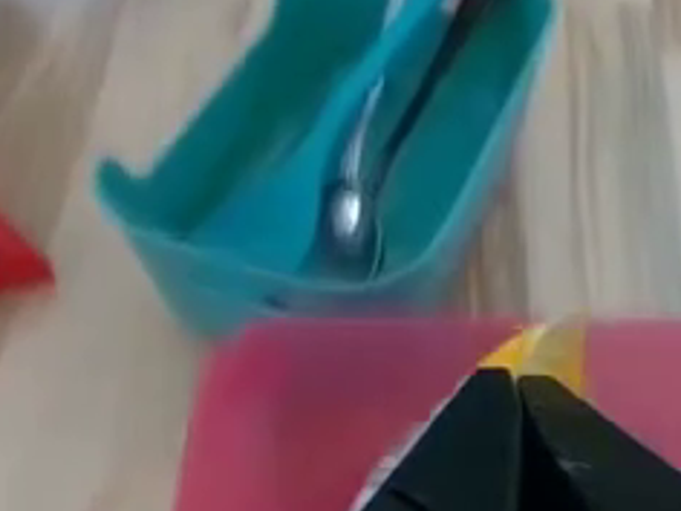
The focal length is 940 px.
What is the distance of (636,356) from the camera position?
22.4 cm

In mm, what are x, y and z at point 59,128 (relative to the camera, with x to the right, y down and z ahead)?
(-108, -49, 376)

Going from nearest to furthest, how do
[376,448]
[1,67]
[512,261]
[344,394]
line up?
1. [344,394]
2. [376,448]
3. [512,261]
4. [1,67]

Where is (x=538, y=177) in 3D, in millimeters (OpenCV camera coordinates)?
(73, -28, 340)

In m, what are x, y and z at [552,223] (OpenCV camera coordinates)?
(0.075, -0.011, 0.325)

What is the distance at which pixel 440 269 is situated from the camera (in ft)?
0.866

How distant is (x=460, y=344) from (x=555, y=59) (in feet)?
0.640

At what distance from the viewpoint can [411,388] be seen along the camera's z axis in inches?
9.63

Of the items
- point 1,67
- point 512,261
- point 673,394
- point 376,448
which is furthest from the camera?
point 1,67

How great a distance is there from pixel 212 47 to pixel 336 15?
72mm

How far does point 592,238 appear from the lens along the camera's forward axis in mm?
320

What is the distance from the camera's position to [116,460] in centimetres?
28.1

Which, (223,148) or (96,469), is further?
(223,148)

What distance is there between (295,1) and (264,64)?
2.9 cm

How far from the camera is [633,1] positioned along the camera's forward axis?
40.5 centimetres

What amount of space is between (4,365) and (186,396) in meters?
0.060

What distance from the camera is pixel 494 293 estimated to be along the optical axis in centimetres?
30.8

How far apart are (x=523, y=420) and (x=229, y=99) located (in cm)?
25.3

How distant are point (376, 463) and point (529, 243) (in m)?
0.099

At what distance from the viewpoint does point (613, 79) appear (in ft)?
1.220

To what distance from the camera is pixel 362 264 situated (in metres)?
0.299
